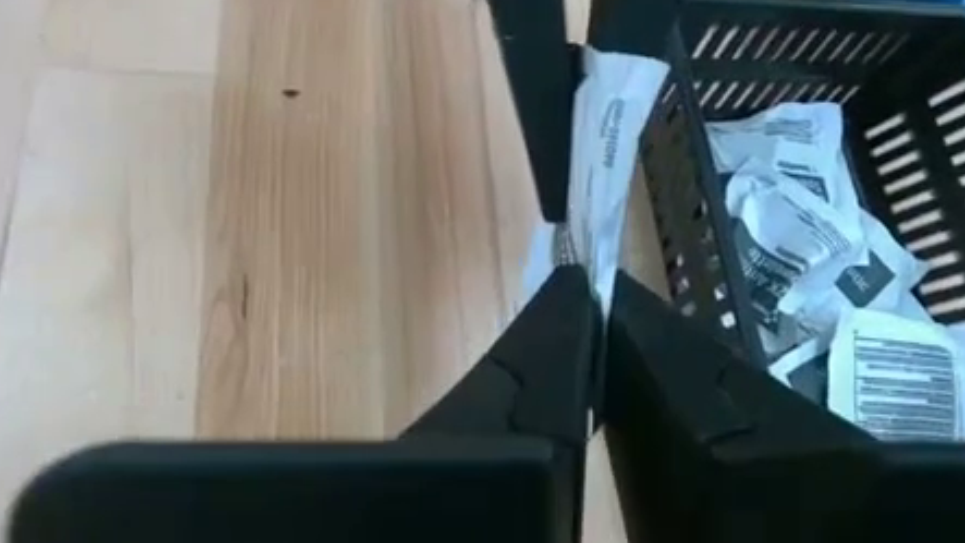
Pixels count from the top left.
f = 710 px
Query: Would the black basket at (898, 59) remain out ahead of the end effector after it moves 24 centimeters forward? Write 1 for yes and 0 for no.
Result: 0
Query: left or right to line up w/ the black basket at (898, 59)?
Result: right
